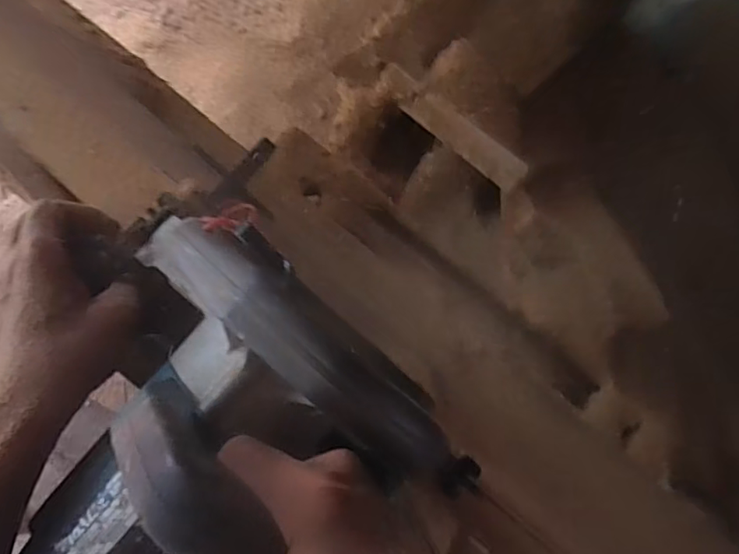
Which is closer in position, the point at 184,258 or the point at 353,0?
the point at 184,258

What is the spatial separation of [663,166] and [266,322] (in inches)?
51.77

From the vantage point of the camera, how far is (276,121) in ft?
3.516

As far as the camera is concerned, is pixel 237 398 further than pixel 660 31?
No

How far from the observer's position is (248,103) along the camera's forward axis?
3.442 ft

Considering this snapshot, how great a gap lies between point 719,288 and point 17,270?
57.54 inches

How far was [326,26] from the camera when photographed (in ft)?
3.351

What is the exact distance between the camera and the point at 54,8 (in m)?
0.453

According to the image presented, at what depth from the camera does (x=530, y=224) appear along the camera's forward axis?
57.9 cm

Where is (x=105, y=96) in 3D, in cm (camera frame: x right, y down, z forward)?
(-18.2, -12.4, 37.7)

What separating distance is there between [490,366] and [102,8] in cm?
103.8

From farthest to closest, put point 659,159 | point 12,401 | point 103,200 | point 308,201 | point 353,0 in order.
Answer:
point 659,159 → point 353,0 → point 308,201 → point 103,200 → point 12,401

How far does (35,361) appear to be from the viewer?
0.932 ft

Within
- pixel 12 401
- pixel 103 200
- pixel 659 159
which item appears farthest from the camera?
pixel 659 159

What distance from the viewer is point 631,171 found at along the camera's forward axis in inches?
52.87

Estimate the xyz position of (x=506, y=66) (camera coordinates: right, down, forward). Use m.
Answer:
(0.178, -0.273, 0.709)

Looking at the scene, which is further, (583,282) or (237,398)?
(583,282)

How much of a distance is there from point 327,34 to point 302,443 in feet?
3.019

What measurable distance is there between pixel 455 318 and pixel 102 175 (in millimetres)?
332

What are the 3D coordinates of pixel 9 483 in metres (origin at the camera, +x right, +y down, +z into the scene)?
(-0.182, 0.104, 0.276)

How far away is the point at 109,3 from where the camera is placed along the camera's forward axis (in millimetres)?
1071

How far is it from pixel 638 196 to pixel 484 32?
0.793 m

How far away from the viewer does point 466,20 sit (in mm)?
806
